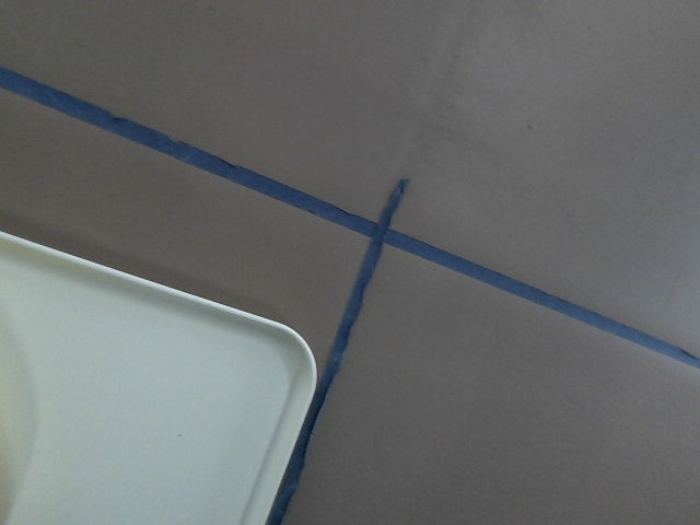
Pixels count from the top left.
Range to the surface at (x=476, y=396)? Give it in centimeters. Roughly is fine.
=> About 35 centimeters
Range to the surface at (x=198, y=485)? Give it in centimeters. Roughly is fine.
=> About 29 centimeters
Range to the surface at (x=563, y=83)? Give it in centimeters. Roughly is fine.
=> About 37 centimeters
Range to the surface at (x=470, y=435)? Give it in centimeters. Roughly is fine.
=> About 35 centimeters
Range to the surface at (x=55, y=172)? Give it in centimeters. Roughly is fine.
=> About 26 centimeters
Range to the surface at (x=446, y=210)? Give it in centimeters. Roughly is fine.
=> About 34 centimeters
